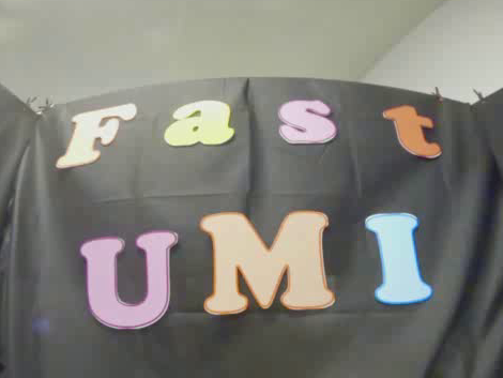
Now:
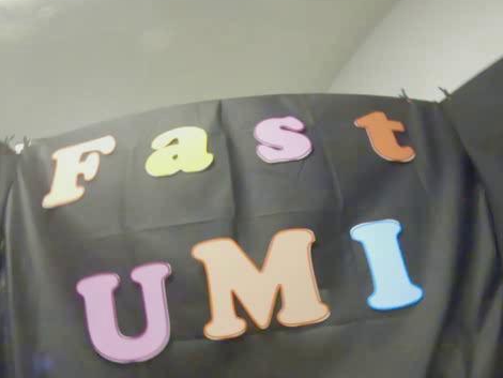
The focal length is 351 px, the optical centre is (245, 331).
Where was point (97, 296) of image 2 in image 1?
[101, 259]
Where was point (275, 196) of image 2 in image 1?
[293, 177]
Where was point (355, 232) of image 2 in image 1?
[370, 222]
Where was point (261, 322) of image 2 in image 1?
[263, 302]
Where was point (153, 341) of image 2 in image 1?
[151, 309]
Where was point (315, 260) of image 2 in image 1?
[325, 245]
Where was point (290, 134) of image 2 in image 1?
[315, 117]
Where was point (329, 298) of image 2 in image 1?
[335, 285]
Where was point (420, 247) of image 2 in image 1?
[434, 246]
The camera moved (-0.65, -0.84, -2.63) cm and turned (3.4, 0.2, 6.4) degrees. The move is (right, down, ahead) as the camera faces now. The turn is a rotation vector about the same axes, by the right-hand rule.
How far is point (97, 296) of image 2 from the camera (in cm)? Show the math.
Match in image 1: (101, 259)
Lens distortion: too large to triangulate
Estimated depth: about 102.7 cm
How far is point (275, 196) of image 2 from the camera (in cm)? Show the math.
Match in image 1: (293, 177)
Lens distortion: too large to triangulate
Estimated depth: about 103.8 cm
